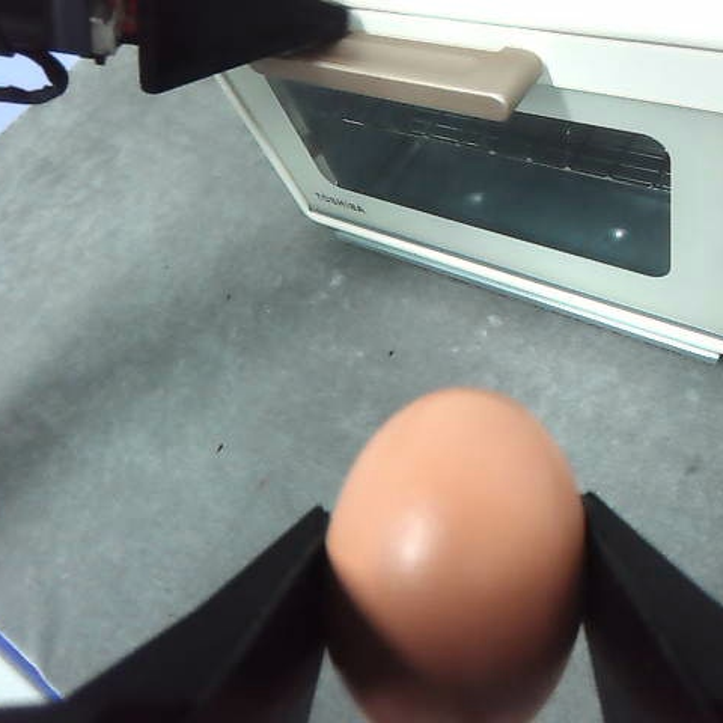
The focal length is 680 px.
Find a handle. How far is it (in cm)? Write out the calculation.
Location: (408, 71)
Edge pixels: (394, 100), (401, 39)
Size in the image = √((401 − 394)² + (100 − 39)²) = 61 px
Physical size ≈ 2.5 cm
Depth = focal length × physical size / size in the image = 680 × 2.5 / 61 = 27.9 cm
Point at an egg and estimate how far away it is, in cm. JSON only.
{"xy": [454, 549], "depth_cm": 9.3}
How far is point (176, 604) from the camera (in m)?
0.38
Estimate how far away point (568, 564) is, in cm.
10.0
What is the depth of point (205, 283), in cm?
50.9
